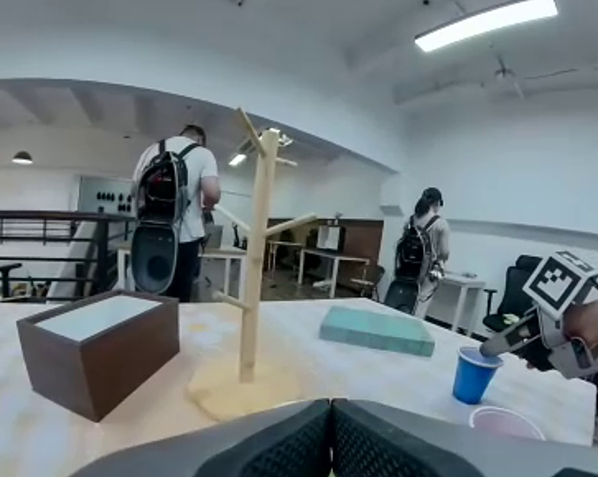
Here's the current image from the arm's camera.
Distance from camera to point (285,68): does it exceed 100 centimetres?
Yes
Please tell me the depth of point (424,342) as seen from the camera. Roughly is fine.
45 centimetres from the camera.
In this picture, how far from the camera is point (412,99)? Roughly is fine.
I'd say 317 centimetres.
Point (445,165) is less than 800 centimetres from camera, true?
Yes
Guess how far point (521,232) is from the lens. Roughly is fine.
It's roughly 220 centimetres from the lens.
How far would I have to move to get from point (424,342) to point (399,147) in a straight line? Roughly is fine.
It comes to 365 centimetres.
